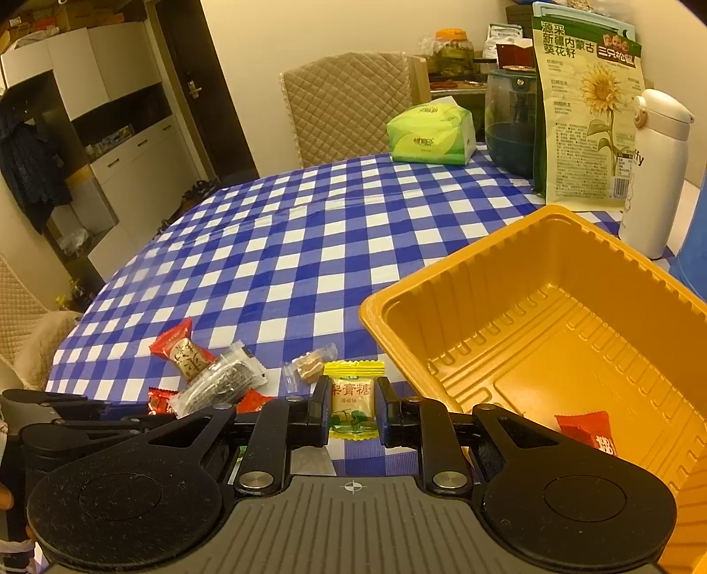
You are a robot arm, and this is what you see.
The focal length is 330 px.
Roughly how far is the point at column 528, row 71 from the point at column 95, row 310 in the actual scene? About 767mm
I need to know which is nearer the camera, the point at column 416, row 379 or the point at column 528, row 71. The point at column 416, row 379
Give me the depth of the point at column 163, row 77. About 2133mm
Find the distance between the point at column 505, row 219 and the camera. About 363mm
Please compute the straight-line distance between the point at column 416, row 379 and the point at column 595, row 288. About 197mm
